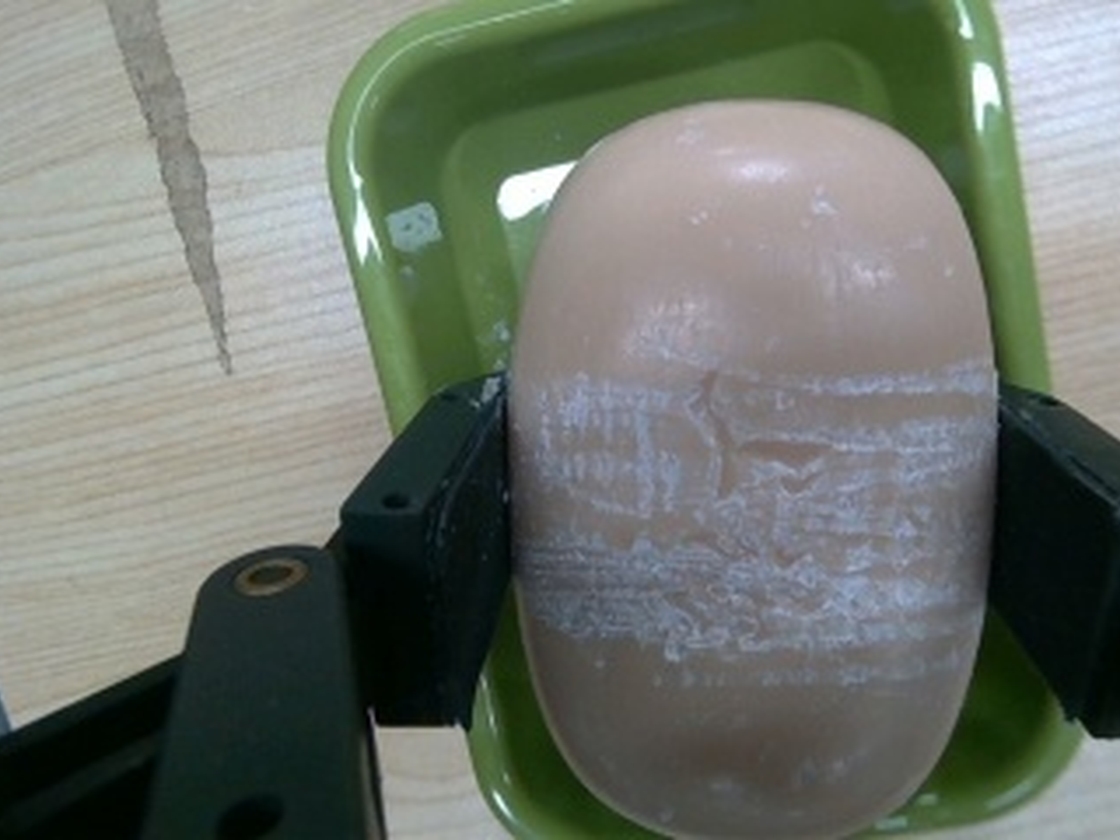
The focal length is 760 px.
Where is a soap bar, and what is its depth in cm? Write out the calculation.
Location: (750, 404)
Edge pixels: (512, 469), (992, 469)
Apparent span = 992 - 512 = 480 px
Real span ~ 5.4 cm
Distance from the camera = focal length * real span / apparent span = 760 * 5.4 / 480 = 8.6 cm
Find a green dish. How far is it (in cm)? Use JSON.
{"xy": [498, 82], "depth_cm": 11.1}
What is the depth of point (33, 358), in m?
0.150
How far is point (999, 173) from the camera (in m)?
0.097
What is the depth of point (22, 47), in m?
0.142
